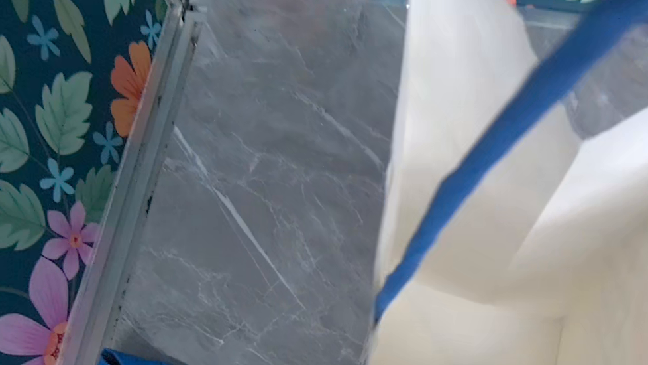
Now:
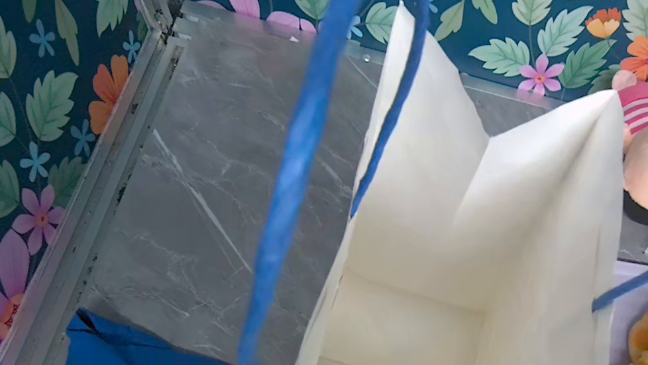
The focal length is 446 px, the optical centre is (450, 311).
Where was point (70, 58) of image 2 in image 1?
[80, 55]
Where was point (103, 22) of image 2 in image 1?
[113, 7]
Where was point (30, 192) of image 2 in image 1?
[57, 213]
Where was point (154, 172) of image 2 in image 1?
[178, 178]
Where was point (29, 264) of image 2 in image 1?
[68, 290]
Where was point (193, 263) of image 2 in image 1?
[224, 281]
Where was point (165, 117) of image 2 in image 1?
[187, 110]
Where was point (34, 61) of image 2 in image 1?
[37, 66]
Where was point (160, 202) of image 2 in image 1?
[186, 212]
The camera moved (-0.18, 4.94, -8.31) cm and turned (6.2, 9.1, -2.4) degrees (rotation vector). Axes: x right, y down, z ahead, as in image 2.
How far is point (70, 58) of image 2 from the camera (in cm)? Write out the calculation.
Same point in image 1: (80, 55)
Lens distortion: small, but non-square pixels can throw off triangulation
Depth by eye ≈ 44.5 cm
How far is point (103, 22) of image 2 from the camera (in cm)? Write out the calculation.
Same point in image 1: (113, 7)
Lens distortion: small, but non-square pixels can throw off triangulation
Depth by eye ≈ 48.3 cm
